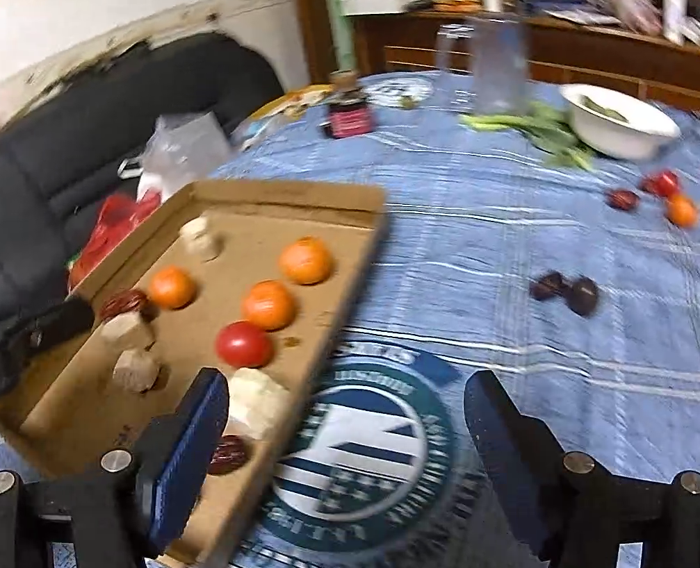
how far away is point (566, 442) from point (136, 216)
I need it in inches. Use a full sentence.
The estimated distance from point (566, 442) to point (136, 216) is 31.2 inches.
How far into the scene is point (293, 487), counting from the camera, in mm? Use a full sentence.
The camera sees point (293, 487) at a depth of 204 millimetres.
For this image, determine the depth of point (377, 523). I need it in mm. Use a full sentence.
Looking through the camera, point (377, 523) is about 183 millimetres away.
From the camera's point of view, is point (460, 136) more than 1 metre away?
nope
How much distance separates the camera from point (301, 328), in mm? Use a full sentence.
The camera is separated from point (301, 328) by 286 millimetres.
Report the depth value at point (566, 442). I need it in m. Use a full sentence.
The estimated depth of point (566, 442) from the camera is 0.195 metres.
